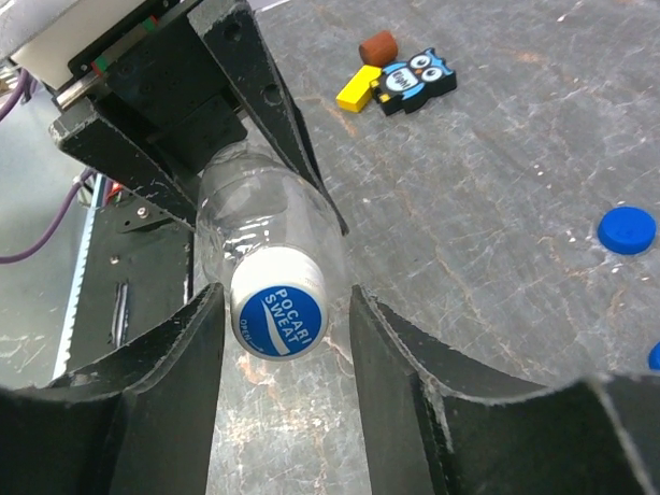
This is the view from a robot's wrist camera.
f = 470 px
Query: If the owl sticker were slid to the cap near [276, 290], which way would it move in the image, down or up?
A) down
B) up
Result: A)
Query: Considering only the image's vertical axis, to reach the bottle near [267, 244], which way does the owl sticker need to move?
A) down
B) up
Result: A)
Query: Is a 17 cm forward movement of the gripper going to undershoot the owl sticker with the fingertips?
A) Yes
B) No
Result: A)
